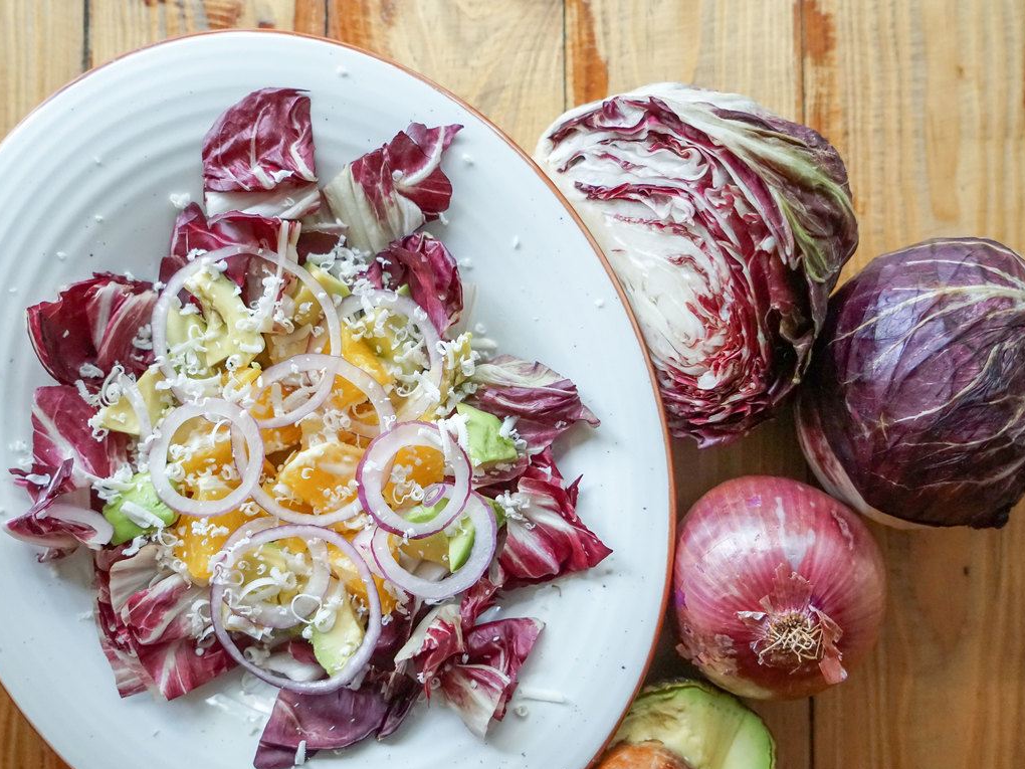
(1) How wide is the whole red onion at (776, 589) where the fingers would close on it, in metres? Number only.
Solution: 0.077
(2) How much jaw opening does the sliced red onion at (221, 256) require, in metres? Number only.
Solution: 0.061
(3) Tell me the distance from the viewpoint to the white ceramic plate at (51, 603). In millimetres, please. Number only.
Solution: 417
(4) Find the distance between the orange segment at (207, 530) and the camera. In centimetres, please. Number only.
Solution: 41.5
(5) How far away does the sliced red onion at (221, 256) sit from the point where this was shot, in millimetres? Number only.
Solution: 416
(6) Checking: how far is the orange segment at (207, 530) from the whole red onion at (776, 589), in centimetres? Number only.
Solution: 20.3
